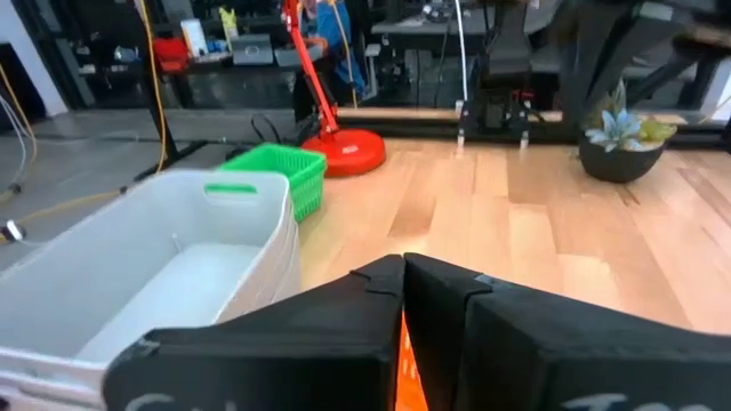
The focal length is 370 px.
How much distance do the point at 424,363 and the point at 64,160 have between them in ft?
13.028

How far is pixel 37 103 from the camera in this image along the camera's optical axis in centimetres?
375.1

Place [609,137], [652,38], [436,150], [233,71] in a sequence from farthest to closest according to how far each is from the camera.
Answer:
1. [233,71]
2. [436,150]
3. [609,137]
4. [652,38]

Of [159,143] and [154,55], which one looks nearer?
[154,55]

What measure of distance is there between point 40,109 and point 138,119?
0.959m

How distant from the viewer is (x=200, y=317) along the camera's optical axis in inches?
13.33

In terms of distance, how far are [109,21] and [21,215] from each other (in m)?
1.332

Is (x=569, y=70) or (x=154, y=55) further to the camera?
(x=154, y=55)

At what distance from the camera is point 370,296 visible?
6.1 centimetres

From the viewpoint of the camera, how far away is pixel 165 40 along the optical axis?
2193mm

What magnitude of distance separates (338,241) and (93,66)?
2.601 m

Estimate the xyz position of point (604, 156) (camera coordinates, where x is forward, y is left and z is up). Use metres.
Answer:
(0.498, -0.321, 0.071)

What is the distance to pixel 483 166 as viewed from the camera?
0.616 m

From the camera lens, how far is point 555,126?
67.5 cm

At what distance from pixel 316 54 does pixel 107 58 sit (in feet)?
4.237

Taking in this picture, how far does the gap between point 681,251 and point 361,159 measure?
433mm

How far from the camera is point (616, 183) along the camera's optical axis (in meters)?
0.540

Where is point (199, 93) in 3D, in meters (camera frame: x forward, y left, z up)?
(3.627, 1.673, 1.148)

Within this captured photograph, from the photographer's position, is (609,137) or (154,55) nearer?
(609,137)

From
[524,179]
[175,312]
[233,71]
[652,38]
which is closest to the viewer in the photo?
[652,38]

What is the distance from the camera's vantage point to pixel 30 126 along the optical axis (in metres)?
3.822

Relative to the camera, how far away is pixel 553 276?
1.269ft

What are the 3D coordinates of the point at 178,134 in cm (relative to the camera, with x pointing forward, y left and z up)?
(331.8, 171.6, 67.9)
